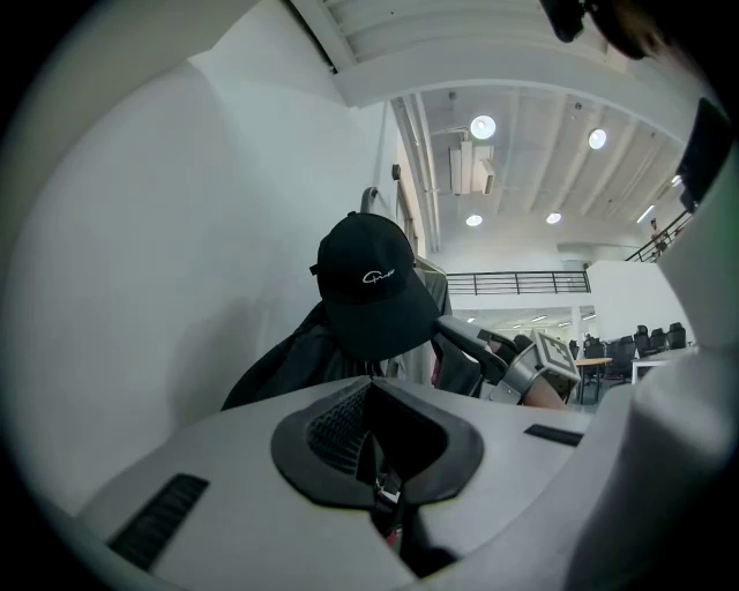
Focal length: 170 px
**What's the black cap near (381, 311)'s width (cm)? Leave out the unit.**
14.3

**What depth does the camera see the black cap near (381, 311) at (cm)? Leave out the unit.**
23.5

